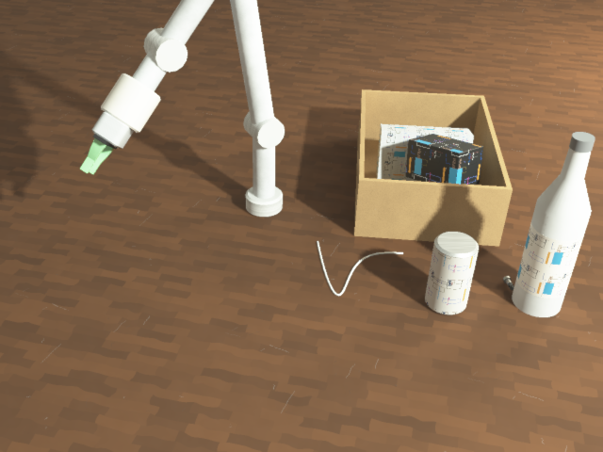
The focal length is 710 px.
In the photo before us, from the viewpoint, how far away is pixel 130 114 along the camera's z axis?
111.4cm

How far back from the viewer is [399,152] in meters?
1.412

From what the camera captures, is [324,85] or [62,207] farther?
[324,85]

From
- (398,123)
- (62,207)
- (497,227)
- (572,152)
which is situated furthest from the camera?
(398,123)

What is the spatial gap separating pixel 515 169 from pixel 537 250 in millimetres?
473

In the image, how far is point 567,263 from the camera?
108.1 centimetres

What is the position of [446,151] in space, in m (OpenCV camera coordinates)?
(0.258, -0.134, 1.280)

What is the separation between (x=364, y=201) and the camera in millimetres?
1262

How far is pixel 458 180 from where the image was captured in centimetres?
128.2

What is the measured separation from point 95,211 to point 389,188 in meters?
0.561

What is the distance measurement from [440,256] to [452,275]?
35 mm

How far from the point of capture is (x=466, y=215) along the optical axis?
126.1 cm

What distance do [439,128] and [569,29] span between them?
105.0cm

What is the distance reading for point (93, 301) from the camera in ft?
3.728

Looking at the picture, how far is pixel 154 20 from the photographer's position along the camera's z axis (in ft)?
7.357

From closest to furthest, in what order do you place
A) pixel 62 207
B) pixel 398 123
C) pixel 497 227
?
pixel 497 227 → pixel 62 207 → pixel 398 123

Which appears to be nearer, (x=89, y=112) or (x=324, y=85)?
(x=89, y=112)

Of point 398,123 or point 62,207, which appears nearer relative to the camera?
point 62,207

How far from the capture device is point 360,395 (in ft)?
3.261

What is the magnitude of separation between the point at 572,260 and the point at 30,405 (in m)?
0.812

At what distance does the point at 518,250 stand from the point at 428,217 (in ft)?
0.571

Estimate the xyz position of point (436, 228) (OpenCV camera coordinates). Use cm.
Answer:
(24.2, 0.4, 128.2)

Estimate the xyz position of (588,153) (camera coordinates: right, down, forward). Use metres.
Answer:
(0.397, -0.100, 1.001)
